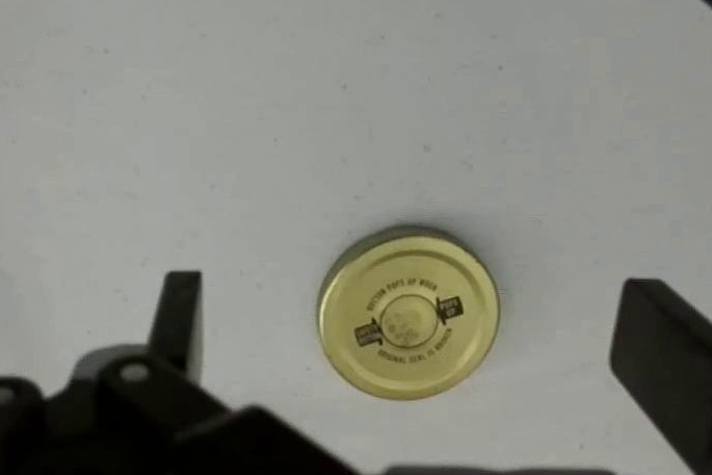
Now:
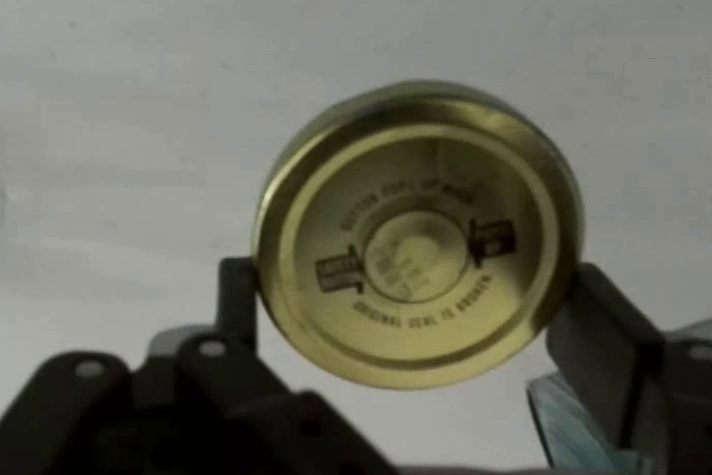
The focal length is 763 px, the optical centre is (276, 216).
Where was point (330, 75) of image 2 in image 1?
[511, 359]
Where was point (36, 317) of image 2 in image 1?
out of view
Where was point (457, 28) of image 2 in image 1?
[600, 301]
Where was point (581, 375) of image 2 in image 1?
on the gripper
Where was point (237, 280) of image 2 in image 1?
on the gripper
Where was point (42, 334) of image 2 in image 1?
out of view
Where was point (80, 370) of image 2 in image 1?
on the gripper
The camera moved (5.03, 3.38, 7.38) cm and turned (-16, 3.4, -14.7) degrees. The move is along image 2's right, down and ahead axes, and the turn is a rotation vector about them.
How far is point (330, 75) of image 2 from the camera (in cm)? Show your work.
In image 1: (511, 359)
Lens distortion: small
With the camera's turn undone = (511, 359) rotated by (16, -3.4, 14.7) degrees = (442, 193)
Parallax in y = 193 − 75 = 118 px
Pixels from centre = 193 − 216 = -23 px
Depth = (focal length × move down − pixels from centre × move ahead) ÷ parallax = (763 × 3.38 − (-23) × 7.38) ÷ 118 = (2578.94 − (-169.74)) ÷ 118 = 2748.68 ÷ 118 = 23.3 cm
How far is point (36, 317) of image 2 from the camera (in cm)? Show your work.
In image 1: out of view, so can't triangulate
Estimated depth ≈ 28.7 cm
